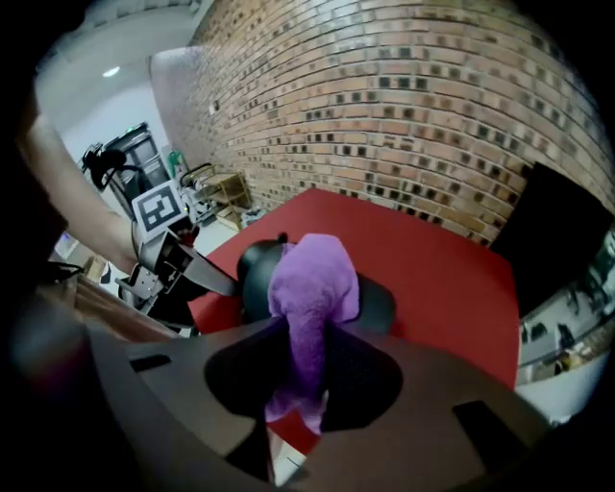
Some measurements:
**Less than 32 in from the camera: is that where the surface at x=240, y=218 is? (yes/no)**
No.

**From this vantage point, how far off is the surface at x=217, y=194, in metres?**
1.606 m or so.

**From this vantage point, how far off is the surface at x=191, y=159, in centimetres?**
It's 248.2 cm away.

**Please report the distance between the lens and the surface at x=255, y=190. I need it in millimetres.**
1469 mm.

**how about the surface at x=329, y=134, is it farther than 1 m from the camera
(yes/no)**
No.

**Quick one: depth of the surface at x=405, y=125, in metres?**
Its depth is about 0.394 m.

